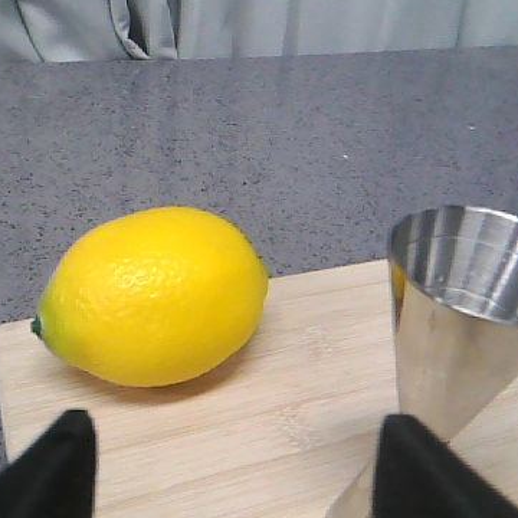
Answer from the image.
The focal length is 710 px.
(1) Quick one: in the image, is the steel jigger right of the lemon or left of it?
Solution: Right
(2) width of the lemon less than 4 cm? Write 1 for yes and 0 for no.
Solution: 0
